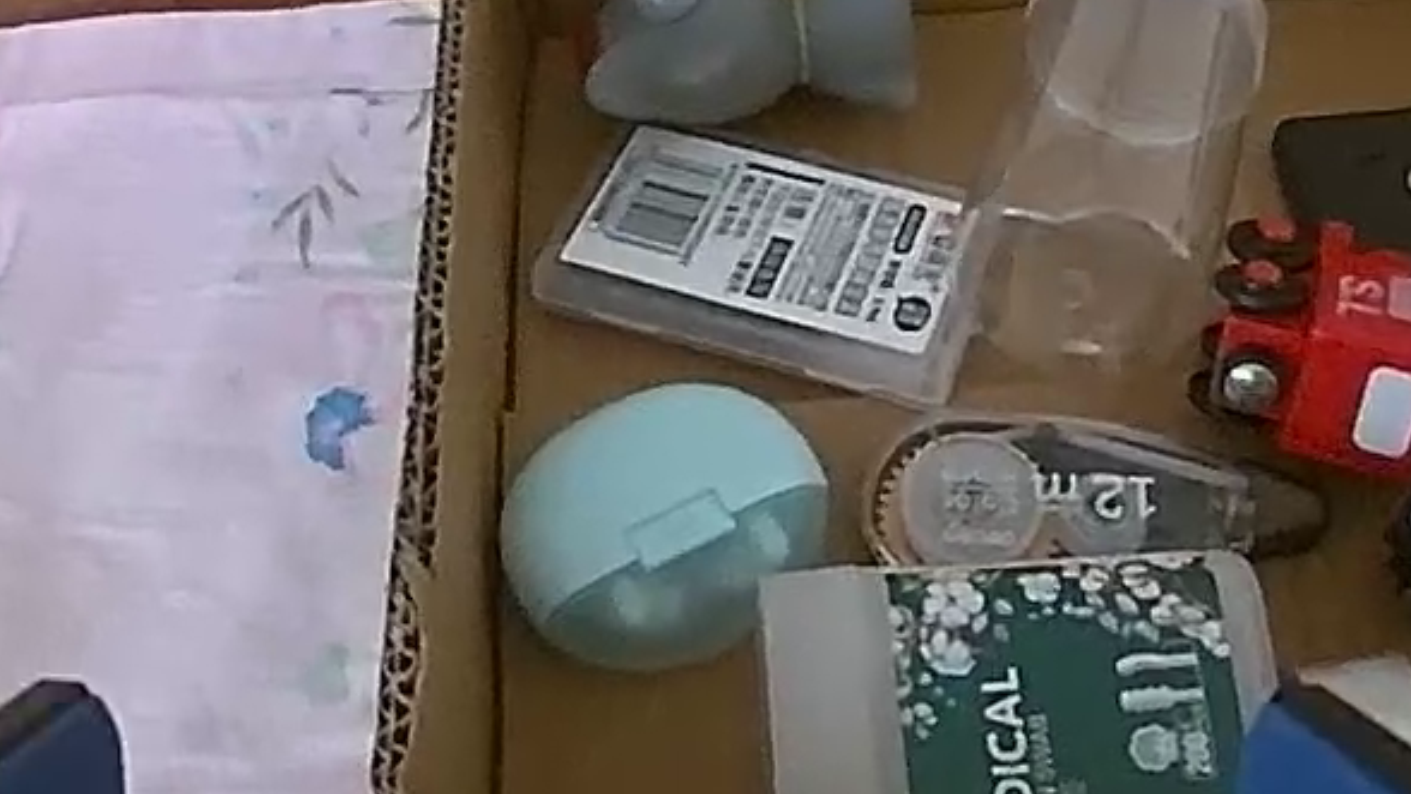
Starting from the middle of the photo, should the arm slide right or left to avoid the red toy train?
left
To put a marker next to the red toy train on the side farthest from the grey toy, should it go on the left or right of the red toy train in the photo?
right
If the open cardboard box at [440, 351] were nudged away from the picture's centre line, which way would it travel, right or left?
left
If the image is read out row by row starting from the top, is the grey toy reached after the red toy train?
no
